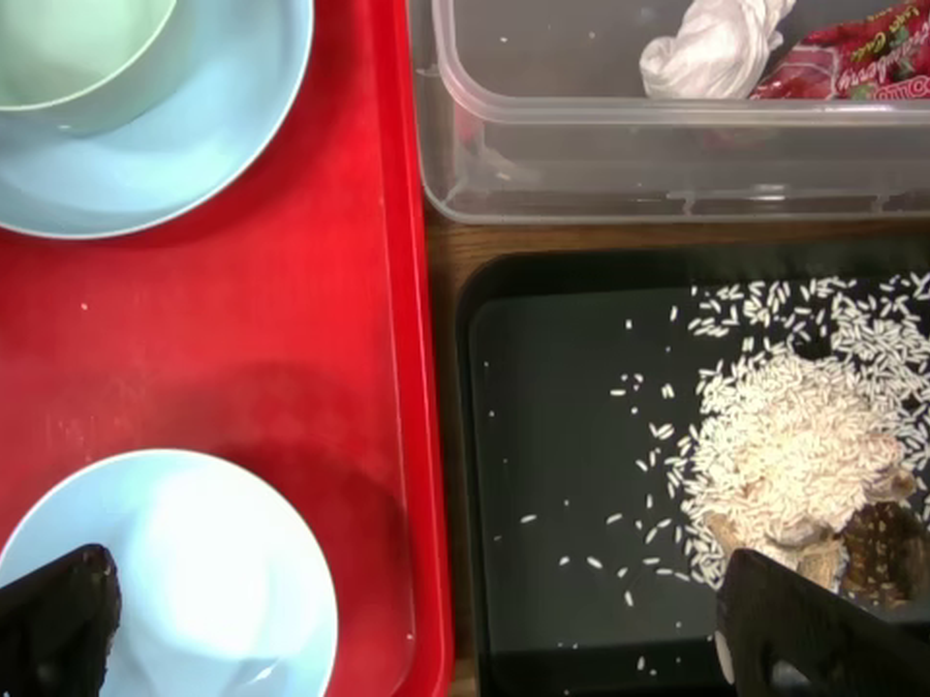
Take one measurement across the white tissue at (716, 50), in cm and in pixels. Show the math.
Real size ≈ 4.9 cm
Edge pixels: (644, 50), (772, 50)
Apparent size = 772 − 644 = 128 px
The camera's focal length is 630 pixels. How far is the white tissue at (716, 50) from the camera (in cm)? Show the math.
Distance = focal length × real size ÷ apparent size = 630 × 4.9 ÷ 128 = 24.1 cm
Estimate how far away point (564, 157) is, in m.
0.214
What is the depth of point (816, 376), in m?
0.264
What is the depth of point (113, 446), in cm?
25.7
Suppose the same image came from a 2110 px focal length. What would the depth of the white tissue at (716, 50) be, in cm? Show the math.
Distance = focal length × real size ÷ apparent size = 2110 × 4.9 ÷ 128 = 80.8 cm
